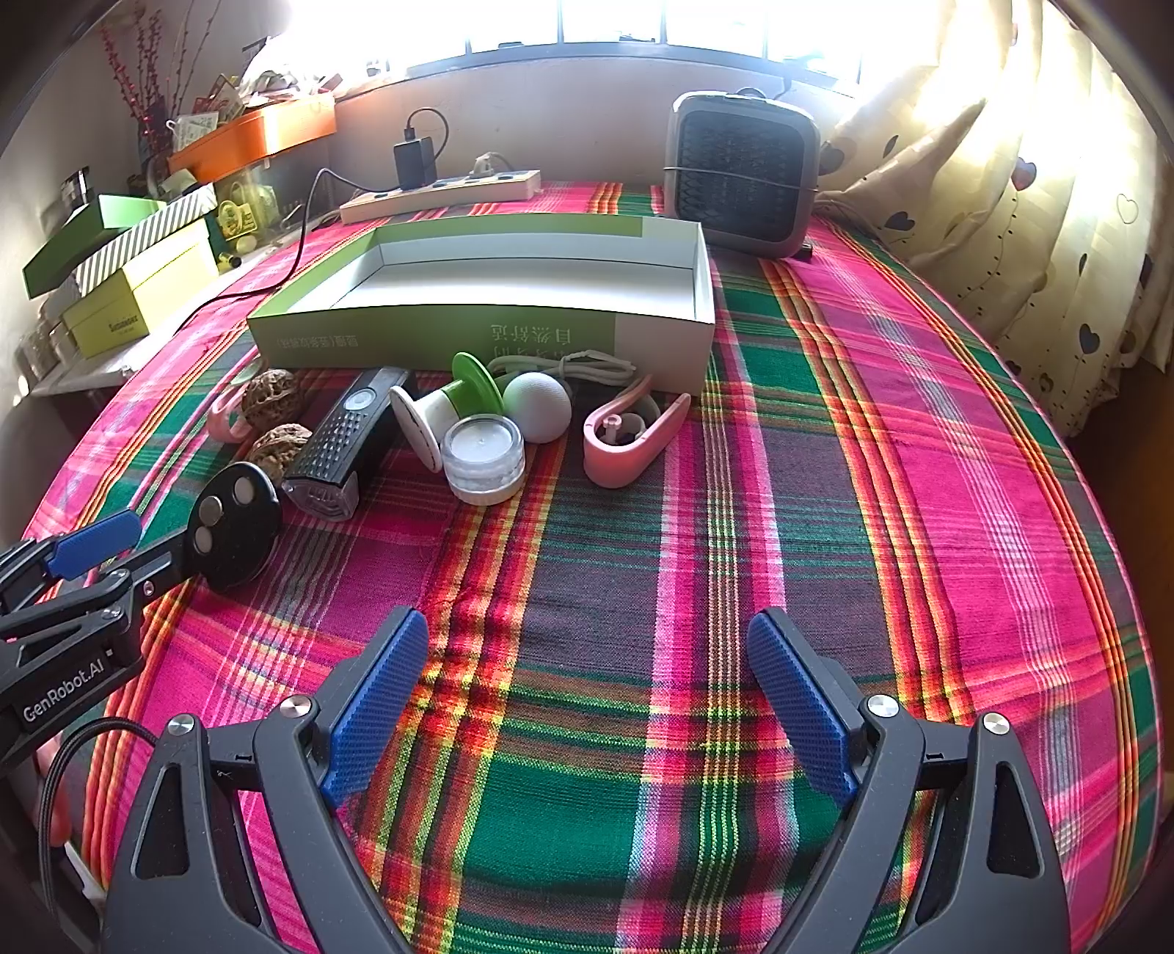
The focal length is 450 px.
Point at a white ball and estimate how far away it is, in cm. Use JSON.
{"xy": [537, 406], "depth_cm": 15.4}
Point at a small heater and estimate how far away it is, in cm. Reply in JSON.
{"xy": [741, 176], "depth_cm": 25.4}
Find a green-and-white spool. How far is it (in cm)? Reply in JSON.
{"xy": [447, 407], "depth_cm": 14.5}
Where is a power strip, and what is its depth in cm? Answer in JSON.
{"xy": [440, 194], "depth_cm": 42.2}
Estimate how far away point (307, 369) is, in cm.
20.7
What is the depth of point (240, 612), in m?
0.117
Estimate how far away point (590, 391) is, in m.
0.184
